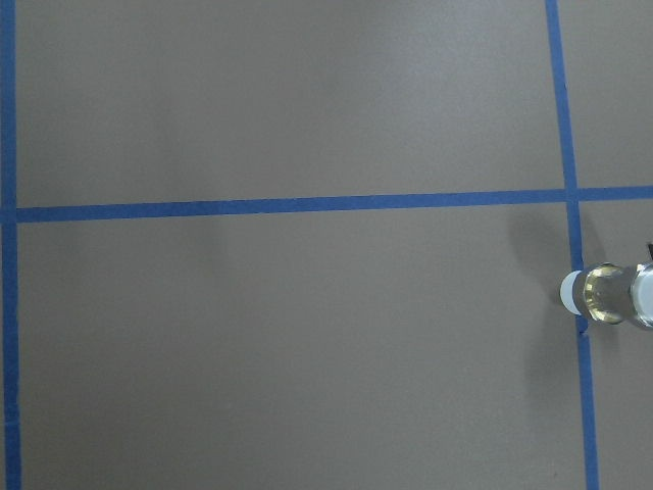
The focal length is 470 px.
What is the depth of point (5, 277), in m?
0.32
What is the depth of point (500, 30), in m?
0.36
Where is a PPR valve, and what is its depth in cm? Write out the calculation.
Pixel: (608, 293)
Opposite edges: (606, 262), (606, 323)
Span in pixels = 323 - 262 = 61 px
True span ~ 4.0 cm
Depth = focal length * true span / span in pixels = 470 * 4.0 / 61 = 30.8 cm
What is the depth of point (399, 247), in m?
0.34
